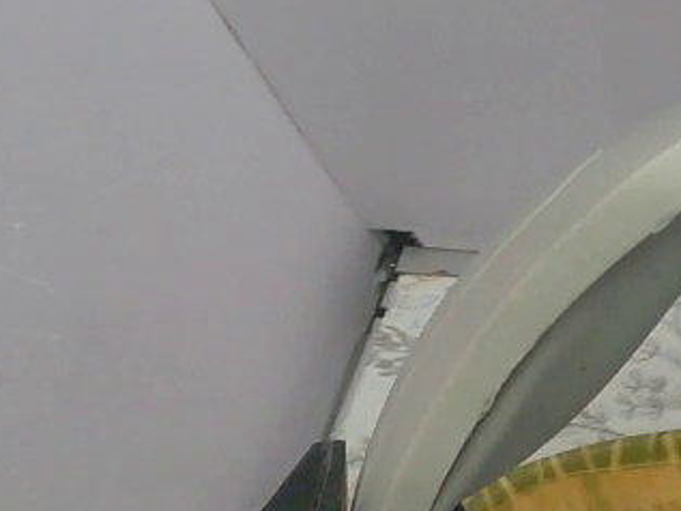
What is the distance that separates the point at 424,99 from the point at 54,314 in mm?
227

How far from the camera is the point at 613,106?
42.6cm

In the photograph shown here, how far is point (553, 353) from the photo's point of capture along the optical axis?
10.5 cm

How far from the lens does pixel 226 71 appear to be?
0.482 metres

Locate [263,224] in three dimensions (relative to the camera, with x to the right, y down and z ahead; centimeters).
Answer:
(-4.5, -1.7, 50.8)

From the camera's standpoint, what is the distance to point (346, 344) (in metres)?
0.578

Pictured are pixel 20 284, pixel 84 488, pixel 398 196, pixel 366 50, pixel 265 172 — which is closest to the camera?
pixel 20 284

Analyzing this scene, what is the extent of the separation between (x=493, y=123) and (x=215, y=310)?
0.184m

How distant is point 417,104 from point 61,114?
0.627 feet

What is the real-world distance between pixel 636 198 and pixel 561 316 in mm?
17

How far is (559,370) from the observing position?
0.352 feet

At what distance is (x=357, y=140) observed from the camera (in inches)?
20.71

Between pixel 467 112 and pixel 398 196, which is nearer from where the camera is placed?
pixel 467 112

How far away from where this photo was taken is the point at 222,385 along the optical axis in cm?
47.6

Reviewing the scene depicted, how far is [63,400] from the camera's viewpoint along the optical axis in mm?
387

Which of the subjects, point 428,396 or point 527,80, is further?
point 527,80

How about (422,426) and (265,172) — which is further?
(265,172)

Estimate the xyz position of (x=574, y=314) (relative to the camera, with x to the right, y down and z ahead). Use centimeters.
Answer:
(2.9, 0.7, 10.4)

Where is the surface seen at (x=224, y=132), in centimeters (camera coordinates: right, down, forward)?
(-6.3, -6.6, 47.9)

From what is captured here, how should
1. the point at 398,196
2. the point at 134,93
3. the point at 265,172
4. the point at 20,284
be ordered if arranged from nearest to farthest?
the point at 20,284 → the point at 134,93 → the point at 265,172 → the point at 398,196

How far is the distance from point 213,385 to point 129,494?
0.079 m

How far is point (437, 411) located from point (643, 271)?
32 millimetres

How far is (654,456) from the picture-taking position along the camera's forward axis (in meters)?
0.380
